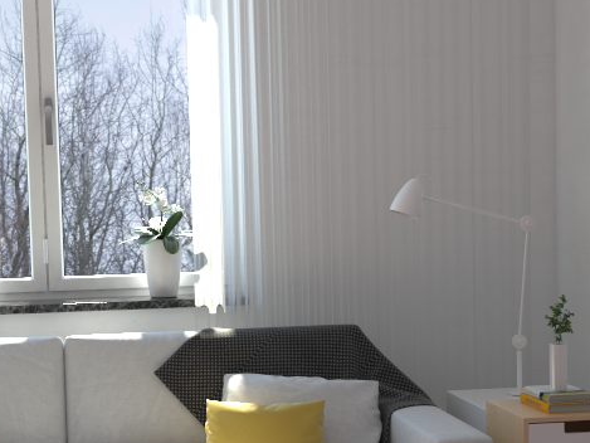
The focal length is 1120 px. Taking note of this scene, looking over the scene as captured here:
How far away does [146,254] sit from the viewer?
4.19m

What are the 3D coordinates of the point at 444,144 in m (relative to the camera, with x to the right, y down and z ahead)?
(0.55, -0.29, 4.27)

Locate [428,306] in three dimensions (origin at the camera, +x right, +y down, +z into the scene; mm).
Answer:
(497, 320, 4236)

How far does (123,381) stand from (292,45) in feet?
4.50

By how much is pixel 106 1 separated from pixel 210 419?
69.8 inches

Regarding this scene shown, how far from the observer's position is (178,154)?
440 centimetres

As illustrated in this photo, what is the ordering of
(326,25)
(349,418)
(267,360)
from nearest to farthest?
1. (349,418)
2. (267,360)
3. (326,25)

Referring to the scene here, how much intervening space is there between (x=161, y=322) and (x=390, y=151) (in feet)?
3.50

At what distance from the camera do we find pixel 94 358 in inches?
147

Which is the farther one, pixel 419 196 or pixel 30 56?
pixel 30 56

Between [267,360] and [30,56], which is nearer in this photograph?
[267,360]

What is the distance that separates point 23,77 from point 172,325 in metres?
1.13

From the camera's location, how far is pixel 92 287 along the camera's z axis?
4.30 meters

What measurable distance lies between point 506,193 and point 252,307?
1.05 m

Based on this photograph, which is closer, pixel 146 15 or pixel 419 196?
pixel 419 196

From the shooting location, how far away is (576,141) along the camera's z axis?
4.23 meters

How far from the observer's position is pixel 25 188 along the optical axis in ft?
14.1

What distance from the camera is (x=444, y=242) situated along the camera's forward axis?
13.9 ft

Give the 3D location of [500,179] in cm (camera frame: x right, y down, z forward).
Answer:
(76, -15, 428)

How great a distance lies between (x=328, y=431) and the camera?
139 inches

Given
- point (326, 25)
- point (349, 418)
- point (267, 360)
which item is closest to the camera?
point (349, 418)

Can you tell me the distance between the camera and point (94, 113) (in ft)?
14.2

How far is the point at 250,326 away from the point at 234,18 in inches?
44.3
